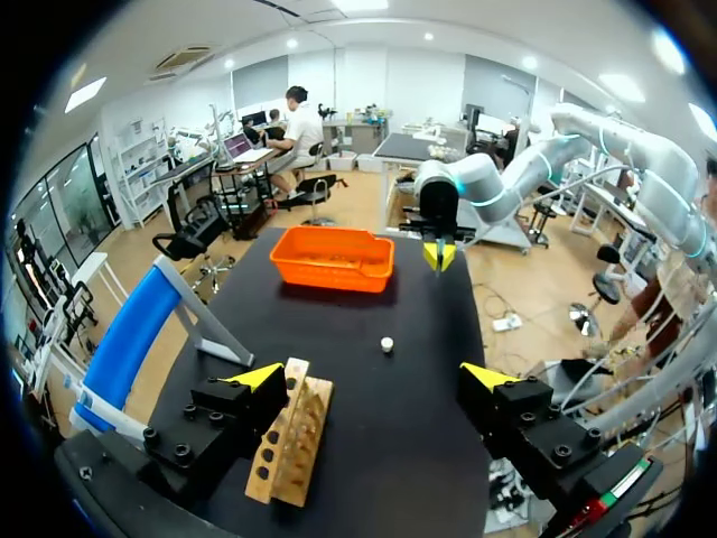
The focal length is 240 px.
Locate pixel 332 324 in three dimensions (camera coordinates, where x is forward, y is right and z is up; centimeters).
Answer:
(51.3, -8.4, -9.6)

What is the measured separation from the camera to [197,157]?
2.302m

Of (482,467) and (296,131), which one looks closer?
(482,467)

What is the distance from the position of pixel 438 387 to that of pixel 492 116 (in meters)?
5.499

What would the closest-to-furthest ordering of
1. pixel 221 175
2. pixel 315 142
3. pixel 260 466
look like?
pixel 260 466
pixel 221 175
pixel 315 142

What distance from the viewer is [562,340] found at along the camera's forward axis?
1.302 meters

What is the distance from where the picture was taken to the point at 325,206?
100.54 inches

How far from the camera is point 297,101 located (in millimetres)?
1826

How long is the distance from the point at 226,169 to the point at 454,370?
205.6cm

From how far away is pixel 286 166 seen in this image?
7.235 feet

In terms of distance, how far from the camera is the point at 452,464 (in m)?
0.297

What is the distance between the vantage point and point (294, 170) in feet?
8.373

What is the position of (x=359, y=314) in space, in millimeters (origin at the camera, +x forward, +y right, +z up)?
(536, -26, -76)

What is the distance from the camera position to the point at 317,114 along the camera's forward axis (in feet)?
6.649

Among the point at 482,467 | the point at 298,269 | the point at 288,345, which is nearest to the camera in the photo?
the point at 482,467

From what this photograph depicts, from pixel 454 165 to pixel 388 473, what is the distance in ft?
2.136

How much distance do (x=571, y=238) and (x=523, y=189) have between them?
314.2 centimetres

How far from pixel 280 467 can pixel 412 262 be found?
23.12 inches

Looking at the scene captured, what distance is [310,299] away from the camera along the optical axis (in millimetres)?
562

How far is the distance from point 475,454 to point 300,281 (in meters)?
0.550

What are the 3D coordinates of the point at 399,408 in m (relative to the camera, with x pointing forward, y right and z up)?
(0.381, 0.051, -0.229)

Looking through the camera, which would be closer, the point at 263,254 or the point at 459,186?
the point at 459,186

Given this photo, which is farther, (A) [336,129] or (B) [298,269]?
(A) [336,129]
